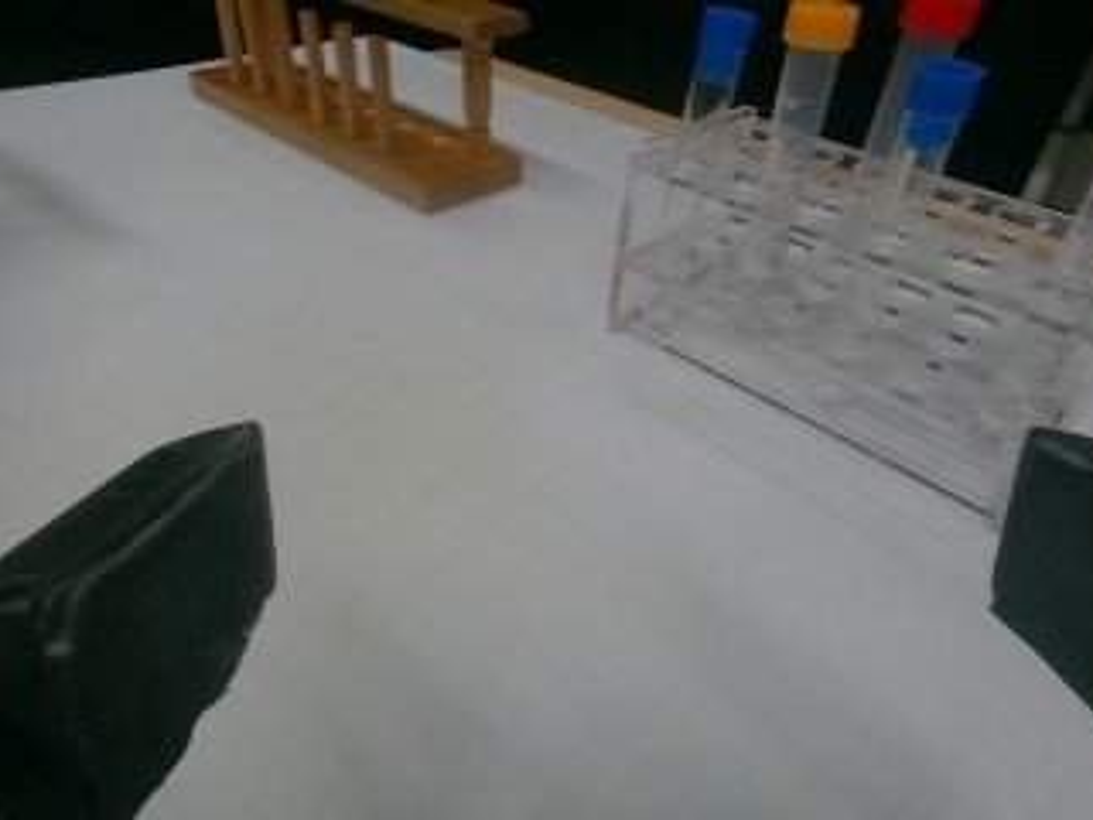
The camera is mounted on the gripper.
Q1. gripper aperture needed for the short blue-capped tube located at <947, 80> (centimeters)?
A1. About 1.5cm.

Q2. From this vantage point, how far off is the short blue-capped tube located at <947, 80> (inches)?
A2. About 7.2in.

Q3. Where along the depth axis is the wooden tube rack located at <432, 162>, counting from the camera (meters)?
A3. About 0.383m.

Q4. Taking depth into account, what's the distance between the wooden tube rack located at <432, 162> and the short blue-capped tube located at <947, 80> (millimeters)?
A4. About 260mm.

